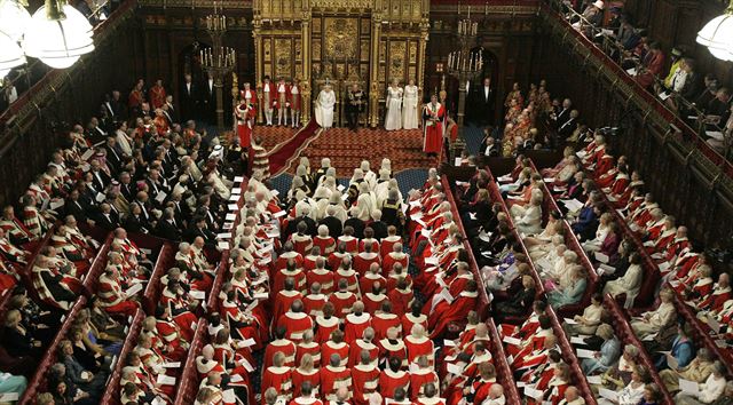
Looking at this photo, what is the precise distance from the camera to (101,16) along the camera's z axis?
24.4m

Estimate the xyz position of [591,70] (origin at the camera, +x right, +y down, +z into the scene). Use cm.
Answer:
(581, -342, 2373)

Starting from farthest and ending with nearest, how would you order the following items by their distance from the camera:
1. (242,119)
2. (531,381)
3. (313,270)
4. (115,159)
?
(242,119) > (115,159) > (313,270) > (531,381)

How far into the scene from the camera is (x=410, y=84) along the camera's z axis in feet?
89.7

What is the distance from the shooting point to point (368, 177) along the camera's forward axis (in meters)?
21.0

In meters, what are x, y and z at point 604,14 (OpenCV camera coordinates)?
(6.63, -5.26, 25.64)

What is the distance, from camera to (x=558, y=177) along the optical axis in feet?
70.5

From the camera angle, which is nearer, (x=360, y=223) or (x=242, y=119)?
(x=360, y=223)

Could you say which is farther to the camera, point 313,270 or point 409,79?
point 409,79

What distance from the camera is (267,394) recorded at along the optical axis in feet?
41.4

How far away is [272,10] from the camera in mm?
27109

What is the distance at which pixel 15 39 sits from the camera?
721 cm

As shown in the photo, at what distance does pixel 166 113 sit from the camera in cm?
2545

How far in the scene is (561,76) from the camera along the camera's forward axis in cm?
2669

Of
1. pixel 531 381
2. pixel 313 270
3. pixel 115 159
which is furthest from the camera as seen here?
pixel 115 159

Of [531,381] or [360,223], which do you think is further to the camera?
[360,223]

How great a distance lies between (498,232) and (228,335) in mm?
6475

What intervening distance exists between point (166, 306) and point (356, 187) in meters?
6.53

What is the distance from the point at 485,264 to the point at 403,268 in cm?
162

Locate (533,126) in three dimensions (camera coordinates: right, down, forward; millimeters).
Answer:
(4670, -2134, 25750)

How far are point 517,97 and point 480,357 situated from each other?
13.6 metres

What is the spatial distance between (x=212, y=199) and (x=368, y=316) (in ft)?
19.7

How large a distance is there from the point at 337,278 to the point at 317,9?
12.3 metres
